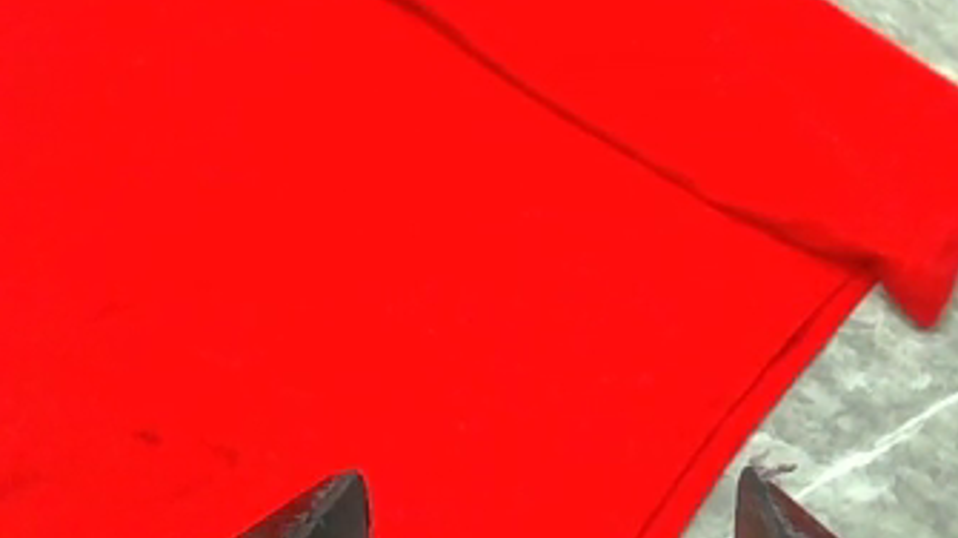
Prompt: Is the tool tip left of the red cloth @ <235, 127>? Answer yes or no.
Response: no

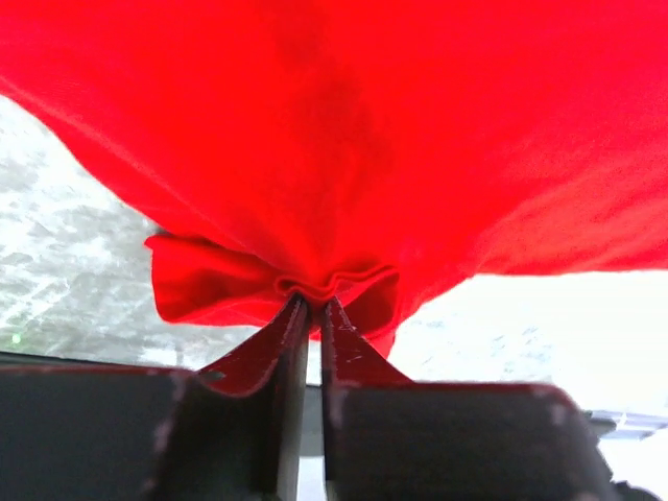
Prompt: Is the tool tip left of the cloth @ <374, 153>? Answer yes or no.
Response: yes

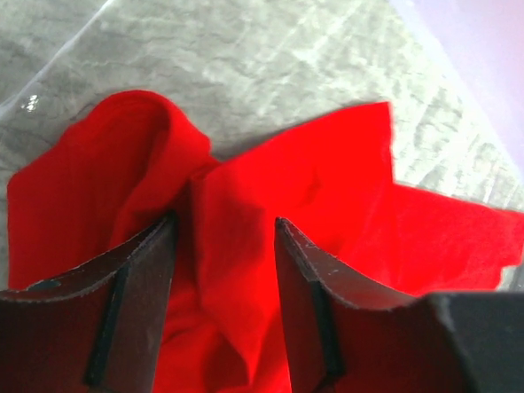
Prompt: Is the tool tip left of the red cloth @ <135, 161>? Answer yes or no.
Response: no

